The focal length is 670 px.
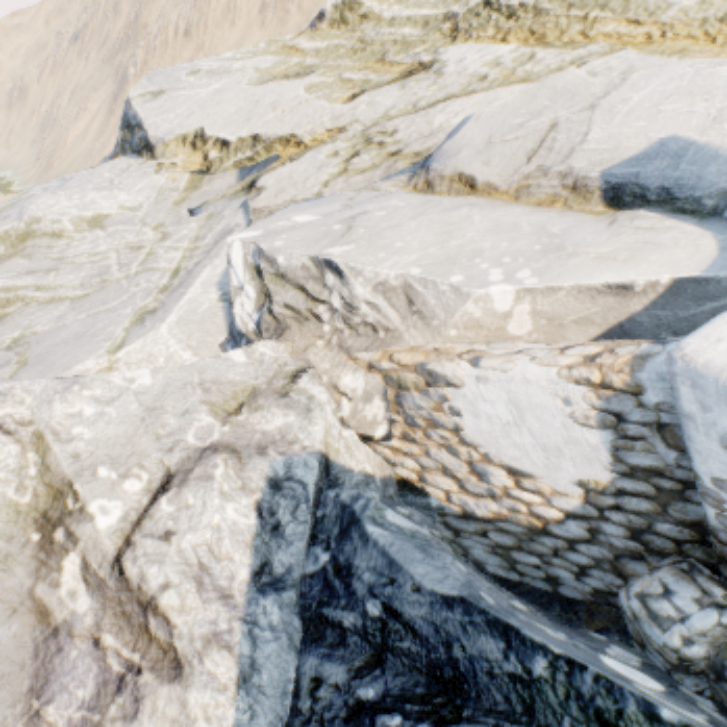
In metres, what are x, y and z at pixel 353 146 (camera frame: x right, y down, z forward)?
(-0.22, -3.94, 11.80)

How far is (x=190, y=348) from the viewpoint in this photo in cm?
915

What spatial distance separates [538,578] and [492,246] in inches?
140

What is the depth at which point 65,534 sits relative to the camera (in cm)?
580

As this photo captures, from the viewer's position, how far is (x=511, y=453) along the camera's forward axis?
6.62m

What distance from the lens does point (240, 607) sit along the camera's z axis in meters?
5.52

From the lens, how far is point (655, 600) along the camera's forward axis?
5773 mm

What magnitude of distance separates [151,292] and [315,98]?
552 centimetres

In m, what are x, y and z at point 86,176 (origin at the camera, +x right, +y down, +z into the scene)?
(-6.80, -4.61, 15.27)

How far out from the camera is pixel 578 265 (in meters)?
6.89

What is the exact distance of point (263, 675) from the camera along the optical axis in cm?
529

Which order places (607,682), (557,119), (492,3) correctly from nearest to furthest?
(607,682)
(557,119)
(492,3)

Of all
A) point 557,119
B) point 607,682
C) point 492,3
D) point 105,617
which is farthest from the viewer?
point 492,3

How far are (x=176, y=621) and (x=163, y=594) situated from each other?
23cm

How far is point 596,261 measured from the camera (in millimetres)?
6949

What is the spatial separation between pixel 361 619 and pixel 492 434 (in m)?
2.18

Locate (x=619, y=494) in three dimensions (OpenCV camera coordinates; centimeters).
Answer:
(213, 108, 612)

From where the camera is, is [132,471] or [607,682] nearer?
[607,682]

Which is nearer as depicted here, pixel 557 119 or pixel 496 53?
pixel 557 119

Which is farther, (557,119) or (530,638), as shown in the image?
(557,119)

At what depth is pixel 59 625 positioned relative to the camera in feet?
18.6

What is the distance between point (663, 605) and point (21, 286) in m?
11.4

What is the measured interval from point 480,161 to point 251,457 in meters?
5.20
